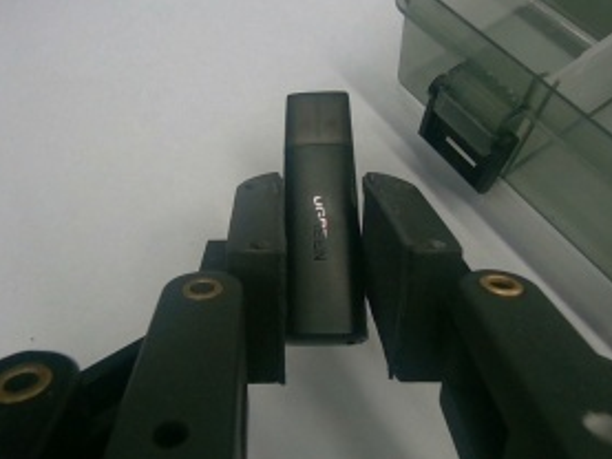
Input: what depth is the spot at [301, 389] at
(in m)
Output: 0.123 metres or so.
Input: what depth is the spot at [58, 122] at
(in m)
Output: 0.166 metres or so.
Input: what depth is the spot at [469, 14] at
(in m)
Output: 0.157 metres or so.
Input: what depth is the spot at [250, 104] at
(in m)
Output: 0.164 metres or so.
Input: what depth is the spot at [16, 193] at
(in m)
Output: 0.155 metres or so.
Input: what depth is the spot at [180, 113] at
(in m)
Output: 0.164 metres or so.
